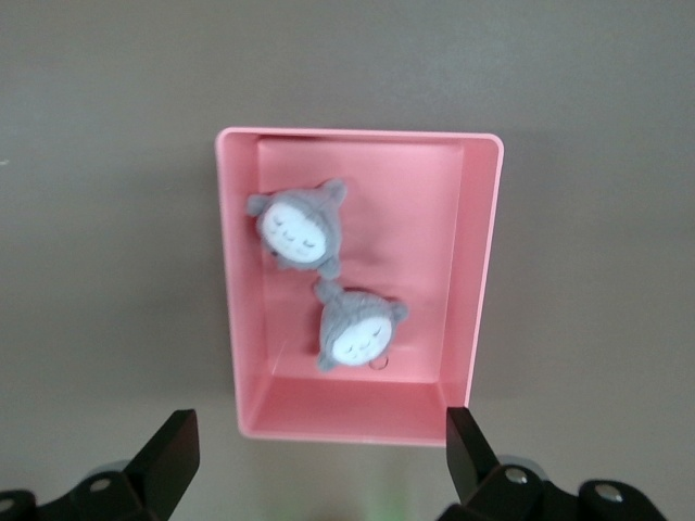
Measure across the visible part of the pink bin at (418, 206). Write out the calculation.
True size ≈ 24.2 cm
Opposite edges: (227, 282), (483, 290)
Apparent size = √((483 − 227)² + (290 − 282)²) = 256 px
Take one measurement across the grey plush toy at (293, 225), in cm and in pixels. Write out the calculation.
True size ≈ 8.4 cm
Opposite edges: (256, 222), (340, 229)
Apparent size = √((340 − 256)² + (229 − 222)²) = 84 px
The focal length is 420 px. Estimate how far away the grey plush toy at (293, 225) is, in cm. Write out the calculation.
Depth = focal length × true size ÷ apparent size = 420 × 8.4 ÷ 84 = 42.0 cm
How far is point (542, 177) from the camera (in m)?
0.446
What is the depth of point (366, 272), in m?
0.491
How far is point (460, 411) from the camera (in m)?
0.140
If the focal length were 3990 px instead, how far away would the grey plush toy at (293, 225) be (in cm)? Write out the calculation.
Depth = focal length × true size ÷ apparent size = 3990 × 8.4 ÷ 84 = 399.0 cm
